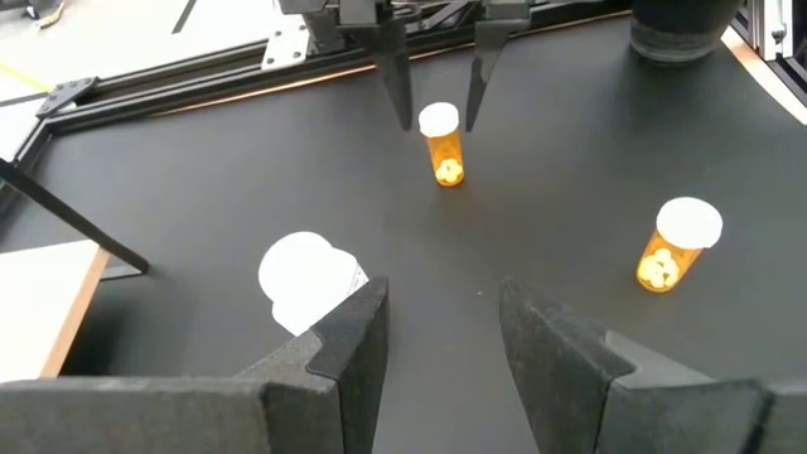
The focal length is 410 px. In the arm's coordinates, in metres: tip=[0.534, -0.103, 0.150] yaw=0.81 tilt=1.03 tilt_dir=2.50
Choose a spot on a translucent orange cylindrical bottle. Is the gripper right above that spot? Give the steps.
Translucent orange cylindrical bottle: at (438, 119)
Where the gripper would land: (479, 430)
Error right in the image: about -0.004 m
Error up in the image: about 0.177 m
Image right, in the arm's axes = (cos(yaw), sin(yaw)) = (cos(0.81), sin(0.81)) = (0.689, 0.724)
Image up, in the arm's axes = (-sin(yaw), cos(yaw)) = (-0.724, 0.689)
Move = error right * image right + error up * image up = -0.004 * (0.689, 0.724) + 0.177 * (-0.724, 0.689) = (-0.131, 0.119) m
Target = tip + move = (0.534, -0.103) + (-0.131, 0.119) = (0.403, 0.016) m
Length of the move = sqrt((-0.131)^2 + 0.119^2) = 0.177 m
Lined up (within 0.02 m)? 0.177 >= 0.02, so no
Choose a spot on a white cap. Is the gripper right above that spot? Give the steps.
White cap: at (687, 221)
Where the gripper would land: (479, 430)
Error right in the image: about 0.113 m
Error up in the image: about 0.074 m
Image right, in the arm's axes = (cos(yaw), sin(yaw)) = (cos(0.81), sin(0.81)) = (0.689, 0.724)
Image up, in the arm's axes = (-sin(yaw), cos(yaw)) = (-0.724, 0.689)
Move = error right * image right + error up * image up = 0.113 * (0.689, 0.724) + 0.074 * (-0.724, 0.689) = (0.024, 0.133) m
Target = tip + move = (0.534, -0.103) + (0.024, 0.133) = (0.558, 0.030) m
Length of the move = sqrt(0.024^2 + 0.133^2) = 0.135 m
Lined up (within 0.02 m)? 0.135 >= 0.02, so no
